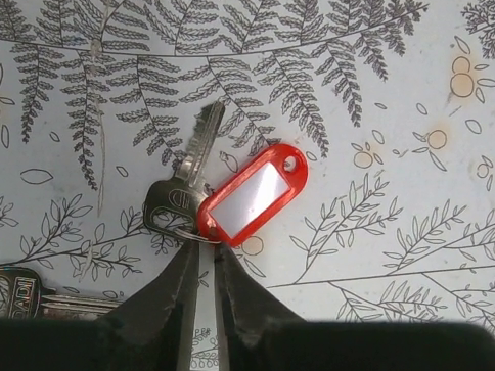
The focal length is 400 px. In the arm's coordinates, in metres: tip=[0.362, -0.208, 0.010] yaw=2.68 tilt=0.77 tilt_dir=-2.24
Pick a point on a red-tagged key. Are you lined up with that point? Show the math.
Red-tagged key: pixel (255, 194)
Where the gripper would land if lowered vertically: (200, 251)
Error right in the image: about 0.020 m
Error up in the image: about 0.021 m
Image right, in the arm's axes = (cos(yaw), sin(yaw)) = (cos(2.68), sin(2.68)) = (-0.895, 0.445)
Image up, in the arm's axes = (-sin(yaw), cos(yaw)) = (-0.445, -0.895)
Move = error right * image right + error up * image up = 0.020 * (-0.895, 0.445) + 0.021 * (-0.445, -0.895) = (-0.027, -0.010) m
New position = tip + move = (0.362, -0.208) + (-0.027, -0.010) = (0.335, -0.218) m
Distance to move = sqrt((-0.027)^2 + (-0.010)^2) = 0.029 m
Lined up (within 0.02 m)? 0.029 >= 0.02, so no
